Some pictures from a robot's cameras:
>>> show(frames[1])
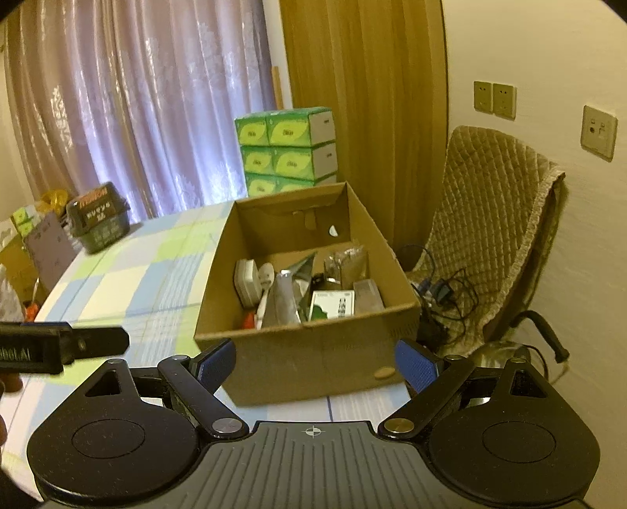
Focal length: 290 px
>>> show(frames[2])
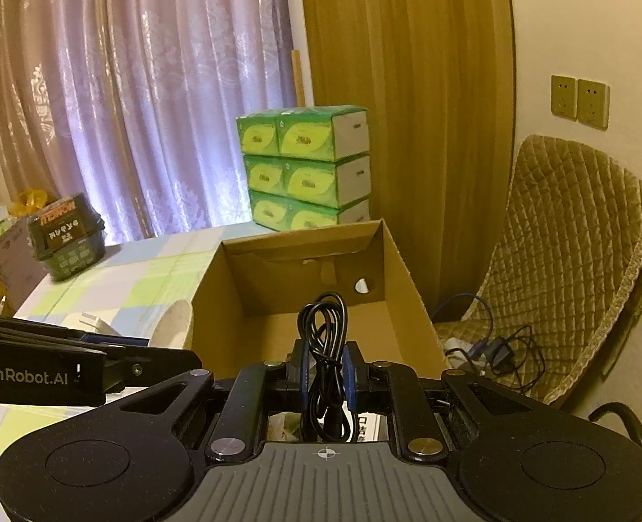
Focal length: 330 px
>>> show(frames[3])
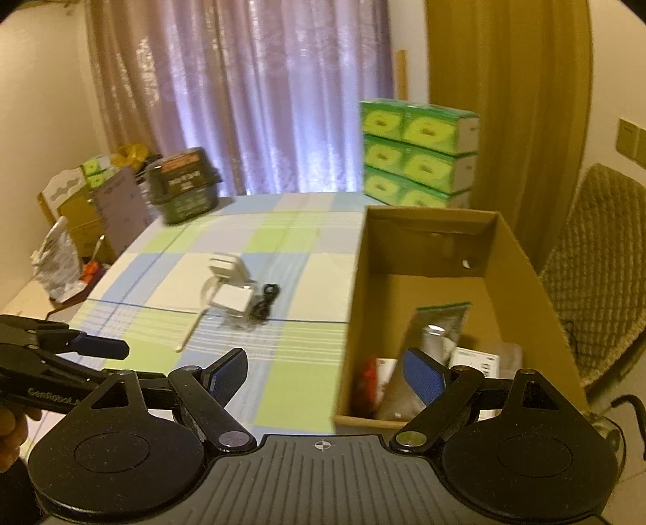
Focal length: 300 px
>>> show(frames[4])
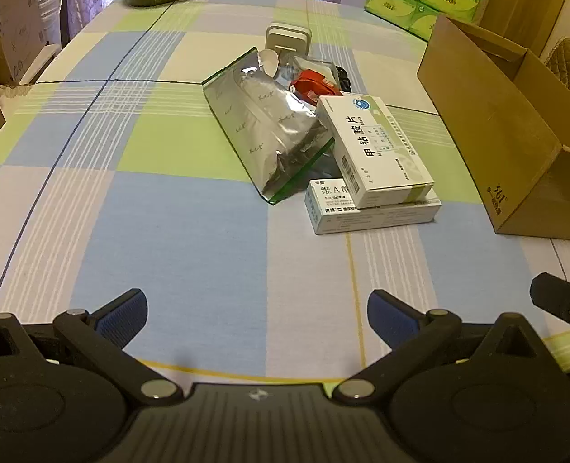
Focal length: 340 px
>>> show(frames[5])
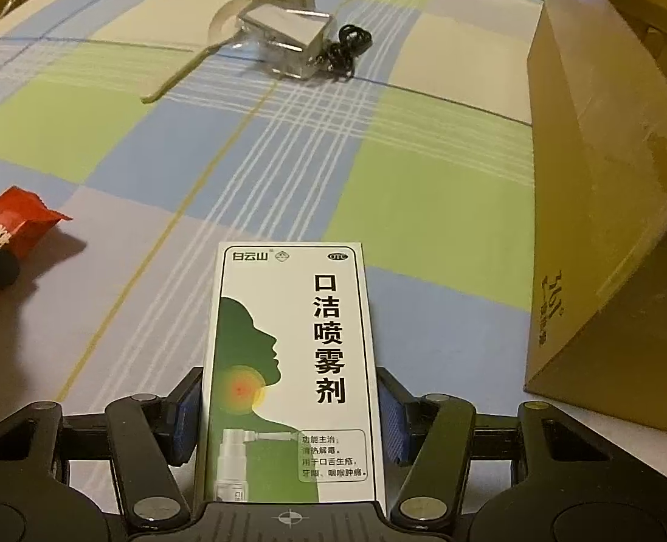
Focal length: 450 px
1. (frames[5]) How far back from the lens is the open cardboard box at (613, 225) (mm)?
133 mm.
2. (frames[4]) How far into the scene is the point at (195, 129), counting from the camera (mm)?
344 mm.
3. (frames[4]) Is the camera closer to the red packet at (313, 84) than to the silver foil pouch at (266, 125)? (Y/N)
N.
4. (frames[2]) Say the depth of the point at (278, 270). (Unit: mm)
440 mm.
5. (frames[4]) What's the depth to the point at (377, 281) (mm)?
275 mm.
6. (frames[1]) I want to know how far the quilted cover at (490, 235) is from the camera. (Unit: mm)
639 mm.
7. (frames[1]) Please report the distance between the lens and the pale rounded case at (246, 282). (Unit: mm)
404 mm.
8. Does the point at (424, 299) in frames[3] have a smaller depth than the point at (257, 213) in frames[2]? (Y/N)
Y.
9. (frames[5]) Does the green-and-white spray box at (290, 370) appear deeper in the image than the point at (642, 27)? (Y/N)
N.
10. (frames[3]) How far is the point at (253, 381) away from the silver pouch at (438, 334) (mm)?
232 mm.
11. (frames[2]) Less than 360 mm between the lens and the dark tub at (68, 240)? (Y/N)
N.
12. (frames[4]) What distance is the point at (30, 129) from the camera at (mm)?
304 mm.
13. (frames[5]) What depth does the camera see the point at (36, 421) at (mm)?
71 mm.
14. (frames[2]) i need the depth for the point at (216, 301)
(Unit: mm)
371 mm.
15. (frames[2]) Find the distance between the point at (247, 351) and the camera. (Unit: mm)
420 mm.
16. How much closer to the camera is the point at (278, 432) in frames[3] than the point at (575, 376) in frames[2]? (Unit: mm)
149 mm.
